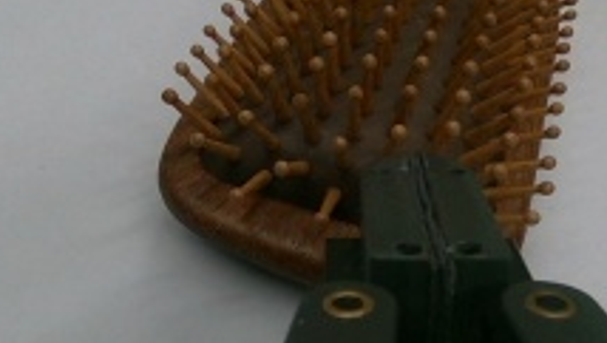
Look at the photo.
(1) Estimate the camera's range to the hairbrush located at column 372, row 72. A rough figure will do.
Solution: 133 mm
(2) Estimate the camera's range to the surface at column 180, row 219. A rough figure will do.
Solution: 132 mm
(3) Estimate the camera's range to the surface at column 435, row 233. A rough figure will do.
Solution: 81 mm
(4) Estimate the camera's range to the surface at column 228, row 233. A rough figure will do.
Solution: 121 mm
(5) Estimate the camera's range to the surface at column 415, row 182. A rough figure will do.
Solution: 96 mm
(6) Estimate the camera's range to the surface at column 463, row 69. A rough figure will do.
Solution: 137 mm
